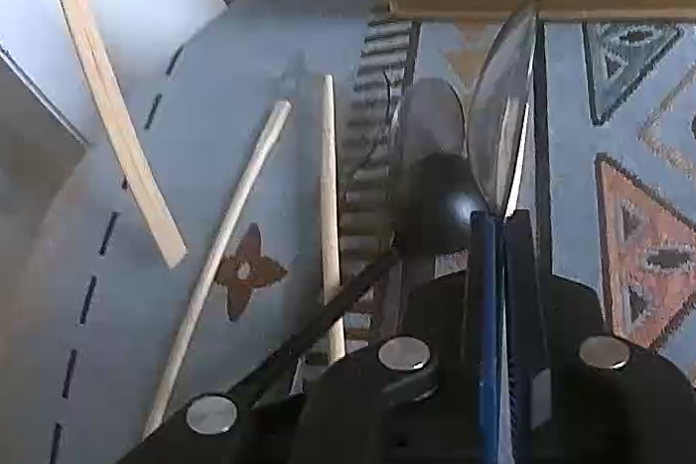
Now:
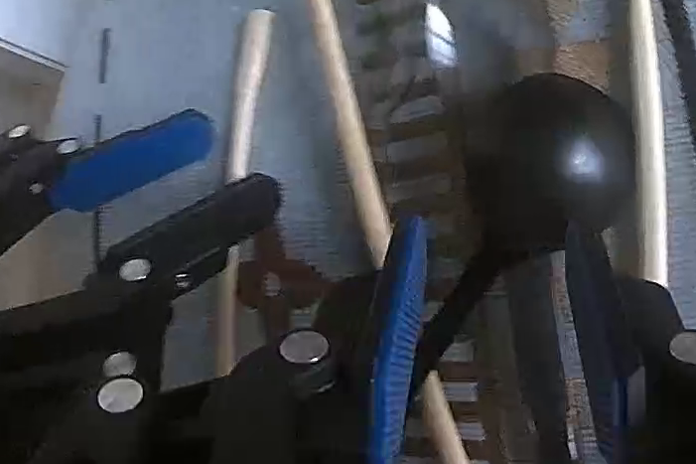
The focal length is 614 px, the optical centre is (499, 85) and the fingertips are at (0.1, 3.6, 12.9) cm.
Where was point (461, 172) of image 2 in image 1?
[390, 211]
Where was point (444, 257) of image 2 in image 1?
[366, 261]
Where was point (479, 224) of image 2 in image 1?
[392, 233]
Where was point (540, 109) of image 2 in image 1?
[443, 168]
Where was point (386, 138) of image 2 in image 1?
[347, 188]
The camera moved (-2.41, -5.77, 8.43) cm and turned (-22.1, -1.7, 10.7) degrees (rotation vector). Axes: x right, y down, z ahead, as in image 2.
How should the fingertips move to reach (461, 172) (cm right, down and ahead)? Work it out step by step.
Same point in image 1: (390, 211)
Lens distortion: small
Corrected for the turn = (390, 211) rotated by (22.1, 1.7, -10.7) degrees = (413, -11)
Shift in y = -11 - 172 = -183 px
Pixels from centre = -11 - 85 = -96 px
Depth = (focal length * move down - pixels from centre * move ahead) / shift = (614 * (-5.77) - (-96) * 8.43) / (-183) = (-3542.78 - (-809.28)) / (-183) = -2733.5 / (-183) = 14.9 cm
Right of the camera = (x - centre x) * depth / focal length = (461 - 499) * 14.9 / 614 = -0.9 cm
Down from the camera = (y - centre y) * depth / focal length = (172 - 85) * 14.9 / 614 = 2.1 cm
Offset = (right, down, depth) - fingertips = (-0.9, 2.1, 14.9) - (0.1, 3.6, 12.9) = (-1.0, -1.5, 2.0) cm
Between the fingers? no
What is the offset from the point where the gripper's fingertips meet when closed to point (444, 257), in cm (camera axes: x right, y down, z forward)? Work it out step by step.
Same point in image 1: (366, 261)
Lens distortion: small
Corrected for the turn = (366, 261) rotated by (22.1, 1.7, -10.7) degrees = (402, 39)
Shift in y = 39 - 257 = -218 px
Pixels from centre = 39 - 85 = -46 px
Depth = (focal length * move down - pixels from centre * move ahead) / shift = (614 * (-5.77) - (-46) * 8.43) / (-218) = (-3542.78 - (-387.78)) / (-218) = -3155 / (-218) = 14.5 cm
Right of the camera ≈ -1.3 cm
Down from the camera ≈ 4.2 cm
Offset = (right, down, depth) - fingertips = (-1.3, 4.2, 14.5) - (0.1, 3.6, 12.9) = (-1.4, 0.6, 1.6) cm
Between the fingers? maybe
